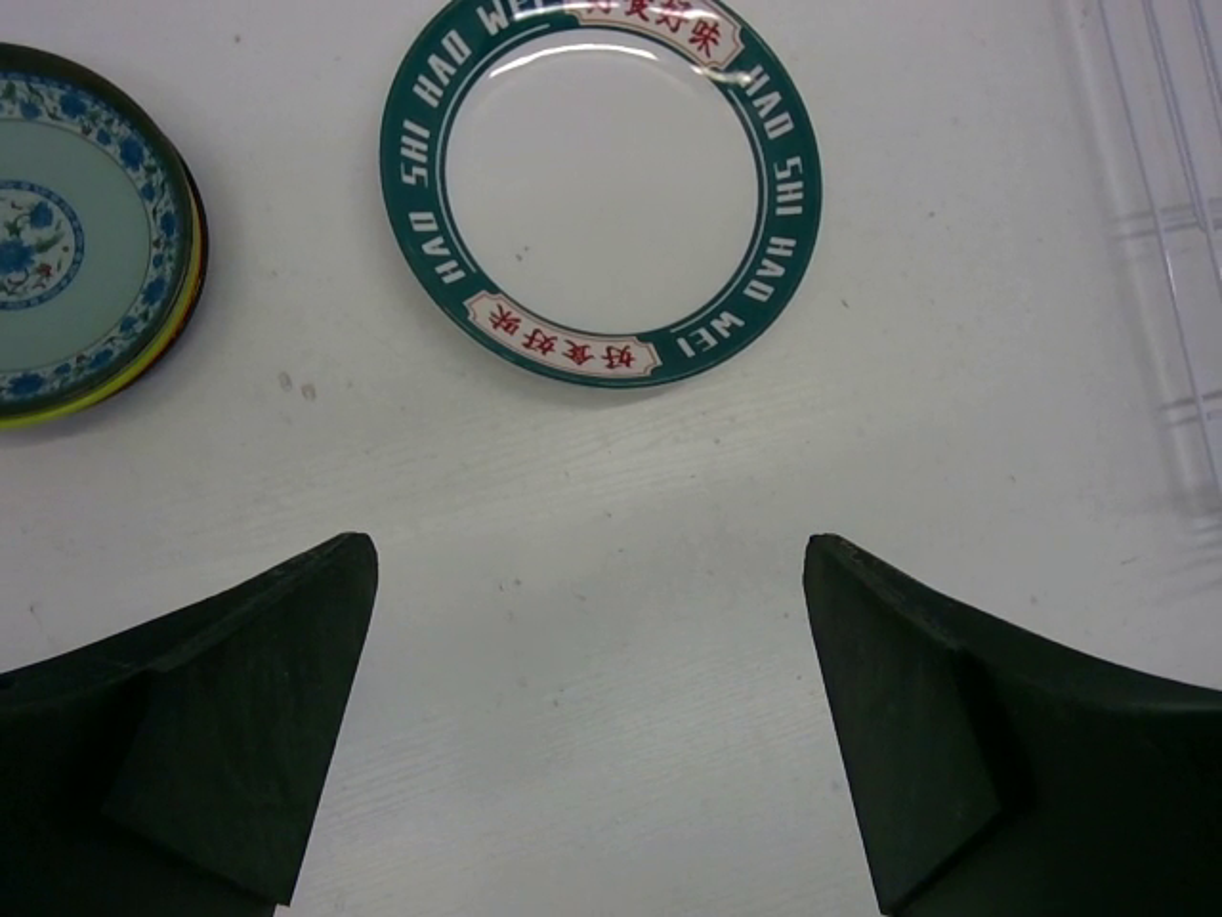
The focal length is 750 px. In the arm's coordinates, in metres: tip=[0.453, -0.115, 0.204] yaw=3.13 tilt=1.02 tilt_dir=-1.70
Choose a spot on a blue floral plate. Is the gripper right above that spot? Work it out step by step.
Blue floral plate: at (67, 258)
Spot straight below the gripper: (529, 558)
Offset right in the picture ~ -0.189 m
Offset up in the picture ~ 0.122 m
Picture right, in the arm's axes = (cos(yaw), sin(yaw)) = (cos(3.13), sin(3.13)) = (-1.000, 0.012)
Picture up, in the arm's axes = (-sin(yaw), cos(yaw)) = (-0.012, -1.000)
Move = offset right * picture right + offset up * picture up = -0.189 * (-1.000, 0.012) + 0.122 * (-0.012, -1.000) = (0.188, -0.124) m
Target = tip + move = (0.453, -0.115) + (0.188, -0.124) = (0.641, -0.239) m
Distance to move = sqrt(0.188**2 + (-0.124)**2) = 0.225 m
Lined up (within 0.02 m)? 0.225 >= 0.02, so no
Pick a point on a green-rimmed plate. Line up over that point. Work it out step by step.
Green-rimmed plate: at (602, 190)
Spot straight below the gripper: (529, 558)
Offset right in the picture ~ 0.034 m
Offset up in the picture ~ 0.178 m
Picture right, in the arm's axes = (cos(yaw), sin(yaw)) = (cos(3.13), sin(3.13)) = (-1.000, 0.012)
Picture up, in the arm's axes = (-sin(yaw), cos(yaw)) = (-0.012, -1.000)
Move = offset right * picture right + offset up * picture up = 0.034 * (-1.000, 0.012) + 0.178 * (-0.012, -1.000) = (-0.036, -0.178) m
Target = tip + move = (0.453, -0.115) + (-0.036, -0.178) = (0.417, -0.293) m
Distance to move = sqrt((-0.036)**2 + (-0.178)**2) = 0.182 m
Lined up to begin with (within 0.02 m)? 0.182 >= 0.02, so no
